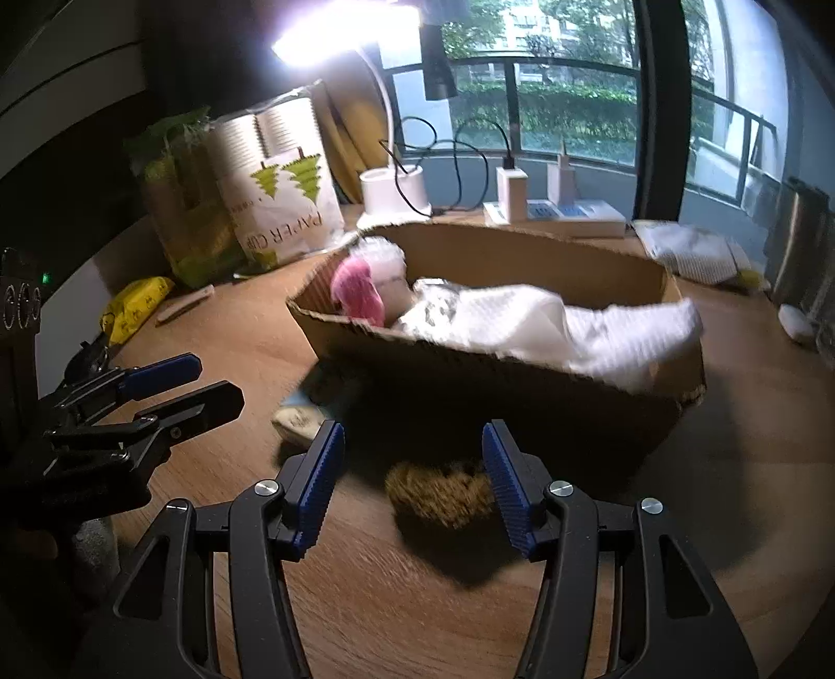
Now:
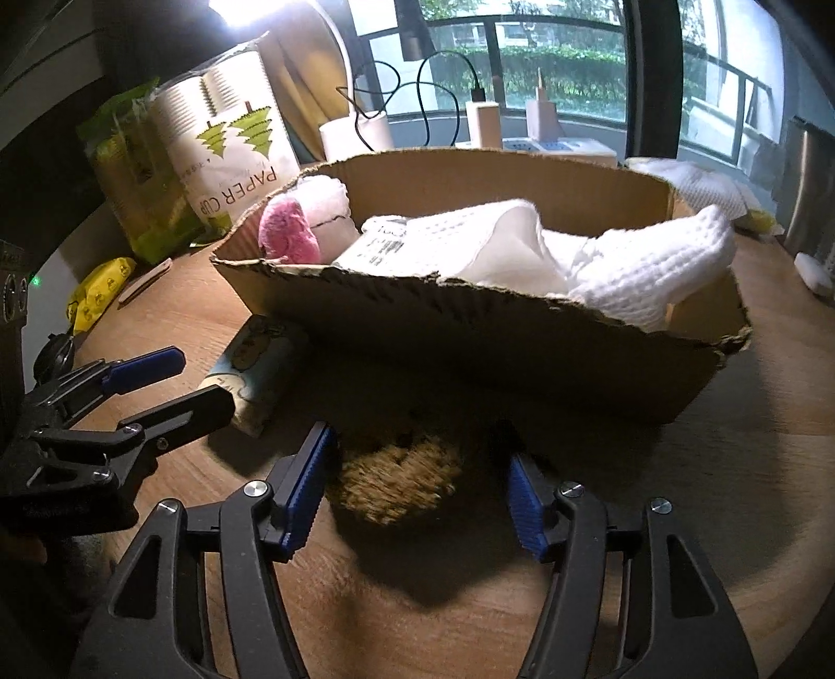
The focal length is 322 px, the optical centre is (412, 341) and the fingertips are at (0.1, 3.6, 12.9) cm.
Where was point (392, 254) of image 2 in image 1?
[447, 319]
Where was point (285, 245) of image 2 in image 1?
[359, 304]
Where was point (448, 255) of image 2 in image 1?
[495, 327]
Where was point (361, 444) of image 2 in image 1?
[435, 470]
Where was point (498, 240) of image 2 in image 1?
[534, 322]
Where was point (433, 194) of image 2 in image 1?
[474, 263]
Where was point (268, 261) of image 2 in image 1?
[356, 322]
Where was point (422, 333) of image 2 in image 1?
[477, 387]
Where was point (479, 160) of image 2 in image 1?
[513, 239]
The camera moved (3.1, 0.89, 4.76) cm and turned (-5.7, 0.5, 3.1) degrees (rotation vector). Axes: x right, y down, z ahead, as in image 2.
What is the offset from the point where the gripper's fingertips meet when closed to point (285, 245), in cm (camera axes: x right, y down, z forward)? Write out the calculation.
In image 1: (359, 304)
Lens distortion: too large to triangulate
Depth ≈ 16.0 cm
Right of the camera ≈ -6.9 cm
Down from the camera ≈ -5.2 cm
From the fingertips = (right, down, depth) - fingertips = (-6.9, -5.2, 16.0) - (0.1, 3.6, 12.9) = (-7.0, -8.8, 3.1) cm
Would closing now pinch that exact spot? no
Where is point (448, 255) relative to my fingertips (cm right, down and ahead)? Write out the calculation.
In image 1: (495, 327)
Lens distortion: small
Corrected for the turn = (495, 327) rotated by (5.7, -0.5, -3.1) degrees = (491, 290)
Disparity in x = 491 - 448 = 43 px
Pixels from centre = 491 - 412 = 79 px
Depth = (focal length × move right - pixels from centre × move ahead) / disparity = (322 × 3.1 - 79 × 4.76) / 43 = (998.2 - 376.04) / 43 = 622.16 / 43 = 14.5 cm
Right of the camera = (x - centre x) × depth / focal length = (448 - 412) × 14.5 / 322 = 1.6 cm
Down from the camera = (y - centre y) × depth / focal length = (255 - 341) × 14.5 / 322 = -3.9 cm
From the fingertips = (right, down, depth) - fingertips = (1.6, -3.9, 14.5) - (0.1, 3.6, 12.9) = (1.5, -7.5, 1.6) cm
Would closing now pinch that exact spot? no
